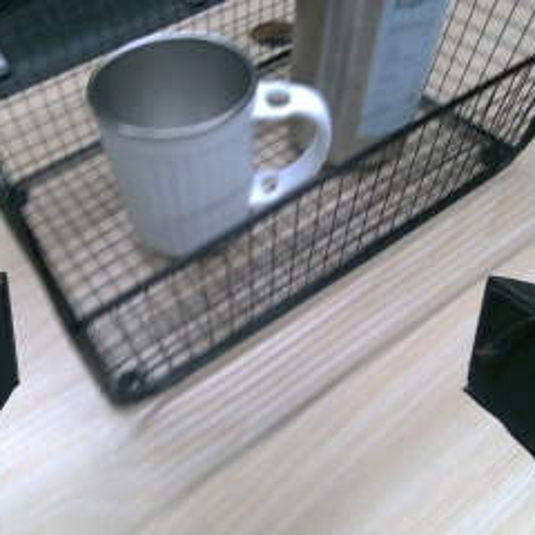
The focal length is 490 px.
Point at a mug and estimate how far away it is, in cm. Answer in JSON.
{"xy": [177, 139], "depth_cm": 22.0}
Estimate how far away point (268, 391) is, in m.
0.262
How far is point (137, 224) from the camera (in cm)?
28.3
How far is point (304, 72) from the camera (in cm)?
30.2
